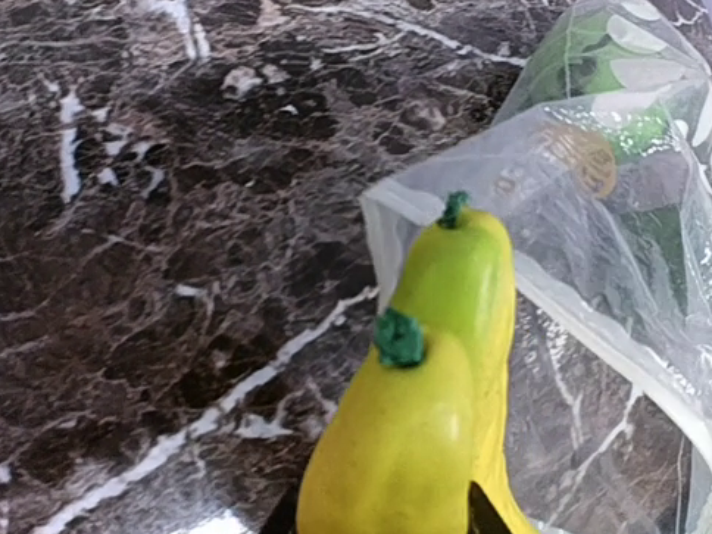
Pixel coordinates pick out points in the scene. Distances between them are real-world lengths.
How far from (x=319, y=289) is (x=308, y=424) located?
52 millimetres

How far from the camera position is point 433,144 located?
0.736 ft

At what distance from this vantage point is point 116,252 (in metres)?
0.16

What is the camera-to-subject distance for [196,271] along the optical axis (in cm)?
17.0

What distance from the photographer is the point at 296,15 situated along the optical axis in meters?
0.20

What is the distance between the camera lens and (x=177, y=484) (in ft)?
0.52

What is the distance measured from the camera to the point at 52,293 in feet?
0.48

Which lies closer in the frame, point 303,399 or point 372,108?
point 303,399

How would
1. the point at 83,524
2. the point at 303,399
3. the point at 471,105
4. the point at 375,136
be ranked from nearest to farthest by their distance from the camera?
the point at 83,524 → the point at 303,399 → the point at 375,136 → the point at 471,105

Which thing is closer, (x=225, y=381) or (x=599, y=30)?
(x=225, y=381)

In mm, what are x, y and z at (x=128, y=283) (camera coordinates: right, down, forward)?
(-77, 6, 159)

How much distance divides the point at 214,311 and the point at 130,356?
0.03 meters

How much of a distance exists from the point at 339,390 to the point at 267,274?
5.3 centimetres

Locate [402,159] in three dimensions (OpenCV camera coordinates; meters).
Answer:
(0.020, -0.047, 0.215)

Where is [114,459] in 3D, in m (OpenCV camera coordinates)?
(-0.082, 0.066, 0.149)

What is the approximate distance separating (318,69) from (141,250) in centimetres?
10.4

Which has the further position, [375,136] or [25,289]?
[375,136]

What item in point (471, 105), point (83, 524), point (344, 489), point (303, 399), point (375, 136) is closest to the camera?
point (344, 489)

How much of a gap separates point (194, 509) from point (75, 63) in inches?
6.49

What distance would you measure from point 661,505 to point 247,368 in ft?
1.04

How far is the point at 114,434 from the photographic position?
0.15m

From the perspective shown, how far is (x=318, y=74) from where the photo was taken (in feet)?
0.66

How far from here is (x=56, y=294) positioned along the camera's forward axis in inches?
5.77
